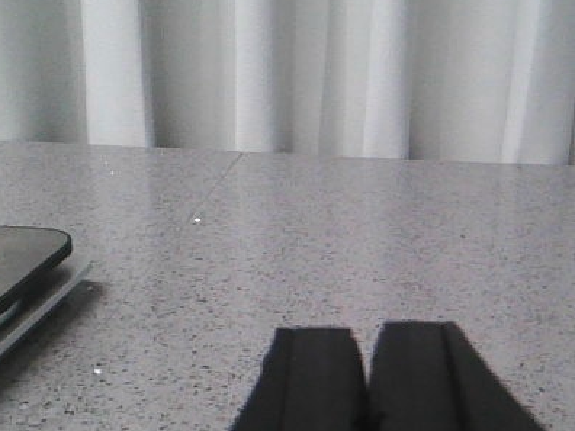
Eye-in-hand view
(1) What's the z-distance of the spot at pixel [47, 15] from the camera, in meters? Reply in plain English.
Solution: 0.734 m.
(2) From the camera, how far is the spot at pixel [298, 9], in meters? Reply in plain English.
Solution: Depth: 0.689 m.
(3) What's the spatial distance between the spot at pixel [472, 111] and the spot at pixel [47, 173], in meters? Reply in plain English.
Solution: Estimated: 0.401 m.
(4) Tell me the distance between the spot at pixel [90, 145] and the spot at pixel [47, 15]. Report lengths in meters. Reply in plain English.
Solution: About 0.137 m, straight-line.
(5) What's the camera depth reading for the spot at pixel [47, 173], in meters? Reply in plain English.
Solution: Approximately 0.641 m.
